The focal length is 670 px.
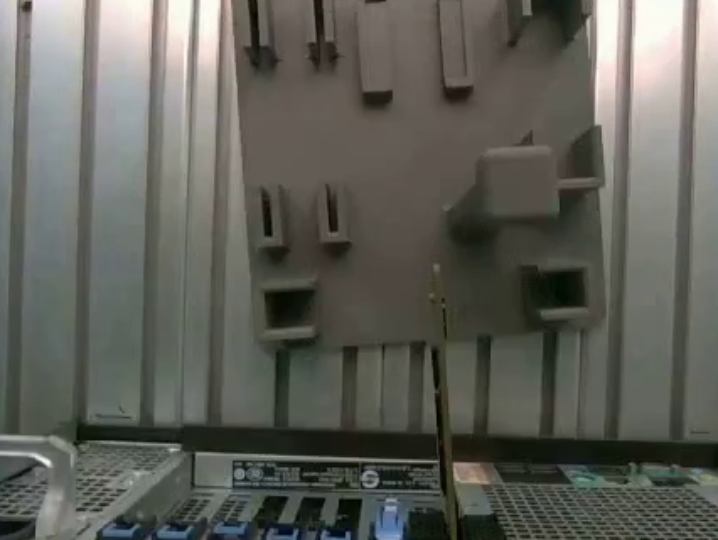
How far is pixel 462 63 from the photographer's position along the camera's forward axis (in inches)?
15.05

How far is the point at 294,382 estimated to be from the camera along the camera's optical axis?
0.40 metres

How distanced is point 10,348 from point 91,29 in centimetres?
19.5

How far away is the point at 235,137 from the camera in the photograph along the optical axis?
402mm

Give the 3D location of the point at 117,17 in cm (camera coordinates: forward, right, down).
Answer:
(40.7, -14.2, -14.8)

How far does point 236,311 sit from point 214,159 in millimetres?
90

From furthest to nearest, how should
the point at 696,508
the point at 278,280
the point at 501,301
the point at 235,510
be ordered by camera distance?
the point at 501,301 → the point at 278,280 → the point at 235,510 → the point at 696,508

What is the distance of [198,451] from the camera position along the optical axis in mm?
383

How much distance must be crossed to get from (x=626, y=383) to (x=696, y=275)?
0.256 ft

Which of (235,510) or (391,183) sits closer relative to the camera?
(235,510)

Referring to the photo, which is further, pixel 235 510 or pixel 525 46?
pixel 525 46

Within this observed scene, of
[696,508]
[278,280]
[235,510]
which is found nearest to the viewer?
[696,508]

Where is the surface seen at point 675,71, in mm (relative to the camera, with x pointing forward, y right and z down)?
(392, 191, -120)

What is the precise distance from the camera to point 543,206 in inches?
9.88

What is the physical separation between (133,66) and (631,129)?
0.30 meters

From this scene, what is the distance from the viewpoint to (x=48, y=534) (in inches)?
10.01

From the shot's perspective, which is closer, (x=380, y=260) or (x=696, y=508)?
(x=696, y=508)

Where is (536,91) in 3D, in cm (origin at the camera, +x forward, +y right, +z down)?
(38.8, 10.5, -10.5)

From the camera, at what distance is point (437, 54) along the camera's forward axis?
1.281 feet

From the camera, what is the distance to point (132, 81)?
405 mm

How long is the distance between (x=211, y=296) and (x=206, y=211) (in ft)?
0.16

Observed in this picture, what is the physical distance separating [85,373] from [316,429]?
141 mm

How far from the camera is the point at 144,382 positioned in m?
0.40
